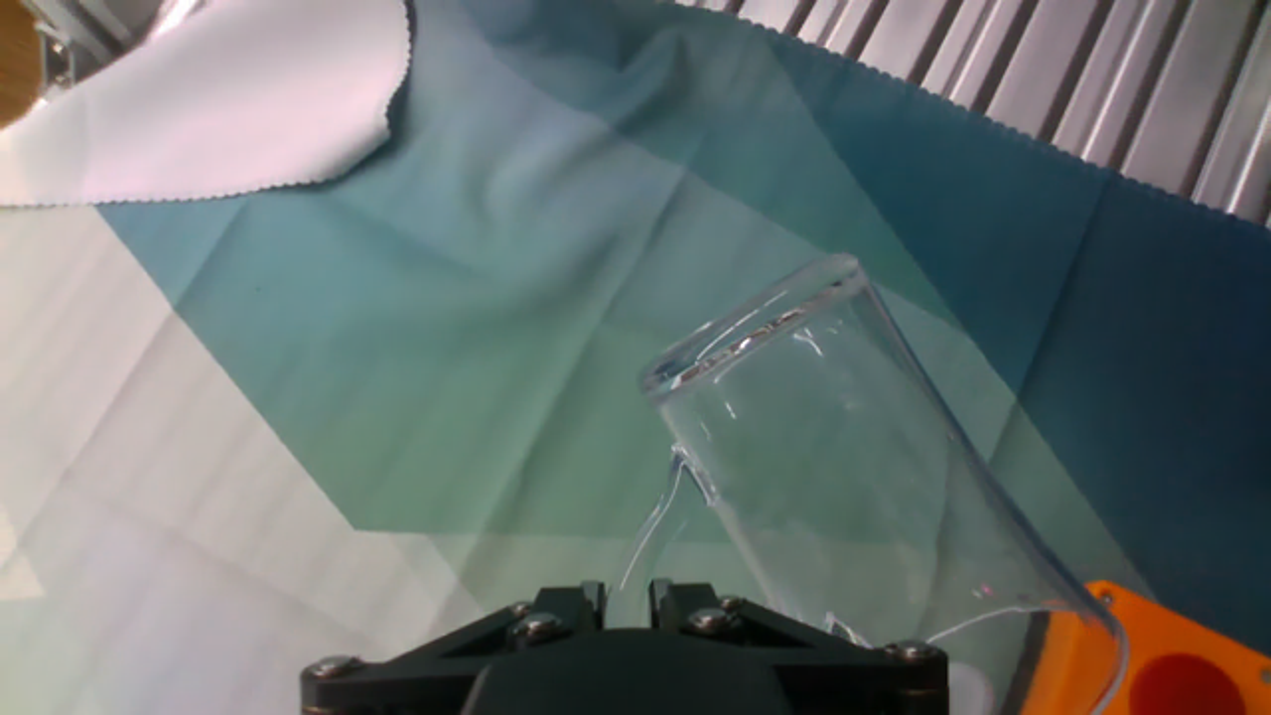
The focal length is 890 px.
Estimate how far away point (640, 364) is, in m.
0.490
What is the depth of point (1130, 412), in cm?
45.7
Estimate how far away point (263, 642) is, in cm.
46.4
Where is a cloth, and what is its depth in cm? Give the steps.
Position in the image: (241, 106)
Endpoints: (40, 107), (391, 91)
Span in pixels = √((391 - 40)² + (107 - 91)²) = 351 px
True span ≈ 22.7 cm
Distance = focal length · true span / span in pixels = 890 · 22.7 / 351 = 57.6 cm
